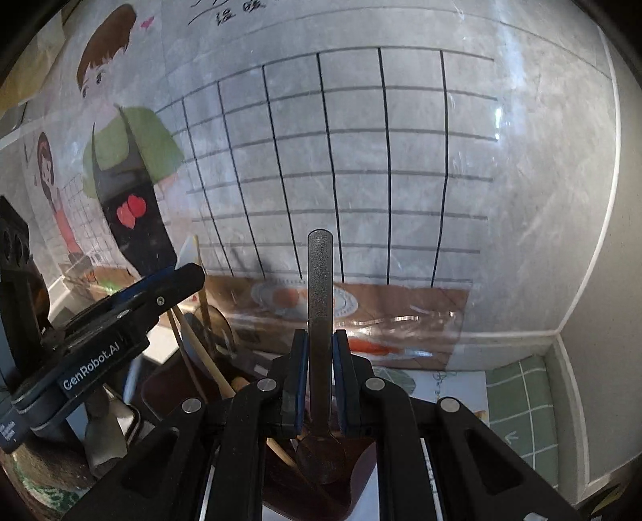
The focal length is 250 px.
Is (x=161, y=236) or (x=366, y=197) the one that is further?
(x=161, y=236)

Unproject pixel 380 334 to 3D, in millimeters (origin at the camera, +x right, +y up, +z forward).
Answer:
(62, -64, 243)

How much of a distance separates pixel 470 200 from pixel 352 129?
0.099 meters

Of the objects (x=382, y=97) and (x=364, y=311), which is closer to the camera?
(x=382, y=97)

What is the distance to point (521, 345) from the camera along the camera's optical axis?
0.665ft

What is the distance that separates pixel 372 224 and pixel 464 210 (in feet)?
0.239

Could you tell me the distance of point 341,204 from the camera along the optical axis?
18.1cm

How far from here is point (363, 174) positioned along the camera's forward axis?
0.163m

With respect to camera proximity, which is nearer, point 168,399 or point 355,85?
point 355,85

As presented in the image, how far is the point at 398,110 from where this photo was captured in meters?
0.129

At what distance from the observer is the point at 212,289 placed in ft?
0.928

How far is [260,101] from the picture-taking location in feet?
0.475

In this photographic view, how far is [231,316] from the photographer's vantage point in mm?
298

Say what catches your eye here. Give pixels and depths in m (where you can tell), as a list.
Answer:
- cartoon poster (120,160)
- dark spoon (319,280): 0.109 m
- dark brown holder (353,472): 0.105 m

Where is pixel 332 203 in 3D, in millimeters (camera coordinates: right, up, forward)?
(9, 52, 183)

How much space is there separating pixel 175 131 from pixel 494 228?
0.935 ft

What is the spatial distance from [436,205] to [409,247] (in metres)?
0.041

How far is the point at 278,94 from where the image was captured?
0.140 metres
